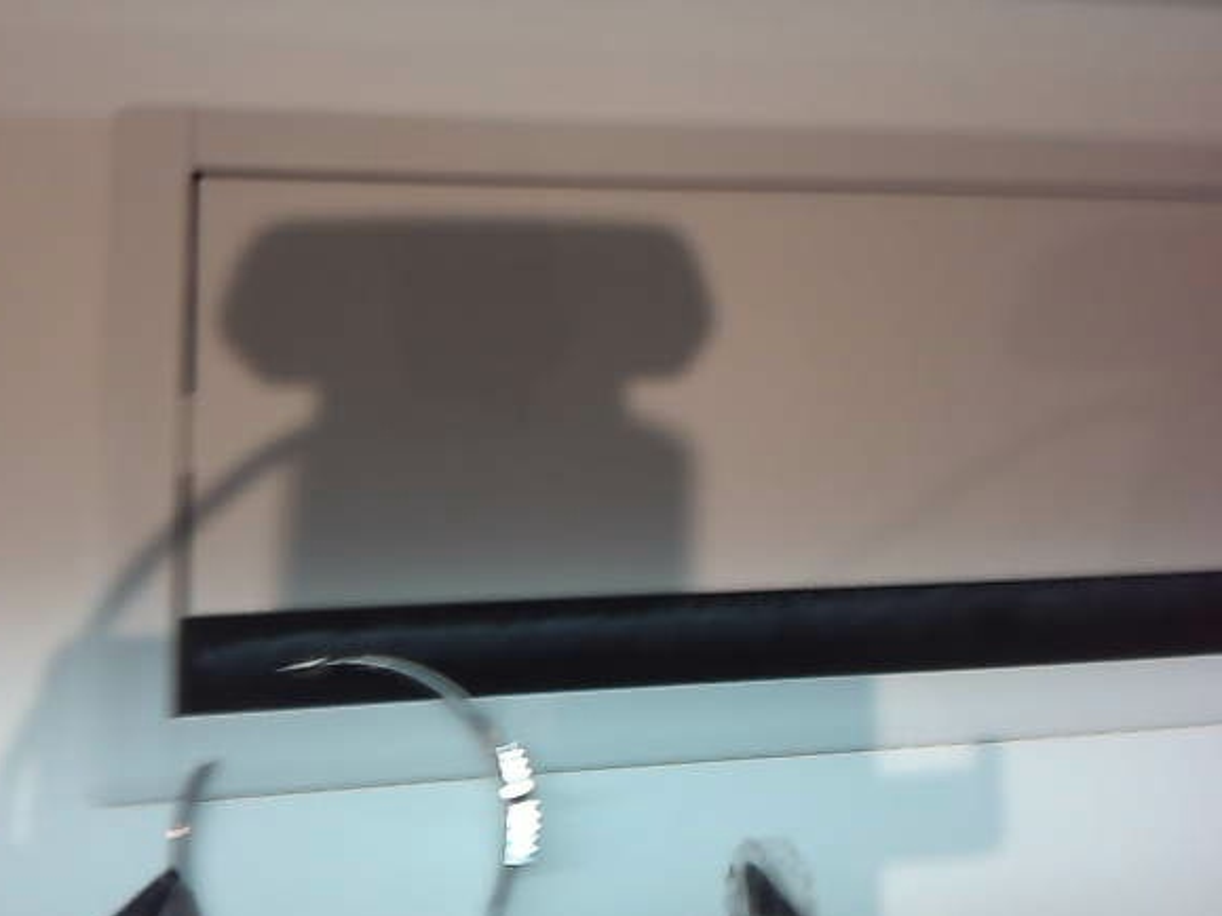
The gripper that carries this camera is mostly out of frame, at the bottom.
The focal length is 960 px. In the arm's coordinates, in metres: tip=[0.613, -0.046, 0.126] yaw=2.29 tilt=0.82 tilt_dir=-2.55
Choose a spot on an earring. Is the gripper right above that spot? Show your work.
Earring: pixel (361, 834)
Going straight down, the gripper lands at: (452, 825)
Error right in the picture ≈ -0.015 m
Error up in the picture ≈ -0.002 m
Picture right, in the arm's axes = (cos(yaw), sin(yaw)) = (cos(2.29), sin(2.29)) = (-0.659, 0.752)
Picture up, in the arm's axes = (-sin(yaw), cos(yaw)) = (-0.752, -0.659)
Move = error right × picture right + error up × picture up = -0.015 × (-0.659, 0.752) + (-0.002) × (-0.752, -0.659) = (0.011, -0.010) m
Target = tip + move = (0.613, -0.046) + (0.011, -0.010) = (0.624, -0.056) m
Distance to move = √(0.011² + (-0.010)²) = 0.015 m
Lined up (within 0.02 m)? 0.015 < 0.02, so yes
